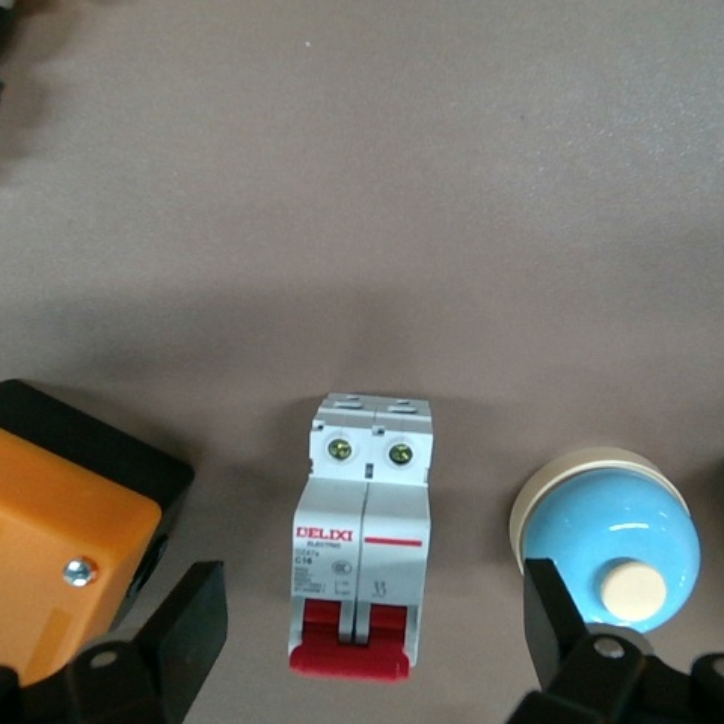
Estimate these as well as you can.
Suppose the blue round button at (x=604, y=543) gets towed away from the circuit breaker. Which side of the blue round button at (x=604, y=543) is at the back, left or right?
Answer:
Left
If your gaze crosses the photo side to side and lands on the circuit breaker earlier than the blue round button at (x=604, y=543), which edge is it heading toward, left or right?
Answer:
Right
